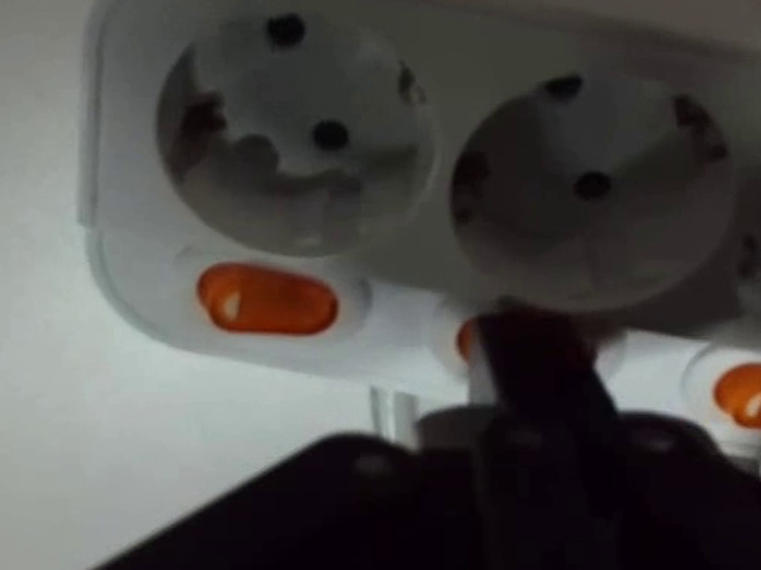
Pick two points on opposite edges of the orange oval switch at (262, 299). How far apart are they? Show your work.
Actual size ≈ 2.1 cm
Opposite edges: (198, 294), (338, 307)
Size in pixels = √((338 - 198)² + (307 - 294)²) = 141 px
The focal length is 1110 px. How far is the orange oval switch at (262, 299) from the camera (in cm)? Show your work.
Depth = focal length · actual size / size in pixels = 1110 · 2.1 / 141 = 16.5 cm
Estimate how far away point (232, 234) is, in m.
0.160
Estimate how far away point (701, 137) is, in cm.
15.4
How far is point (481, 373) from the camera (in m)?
0.157
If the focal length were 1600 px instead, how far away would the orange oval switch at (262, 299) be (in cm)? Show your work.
Depth = focal length · actual size / size in pixels = 1600 · 2.1 / 141 = 23.8 cm
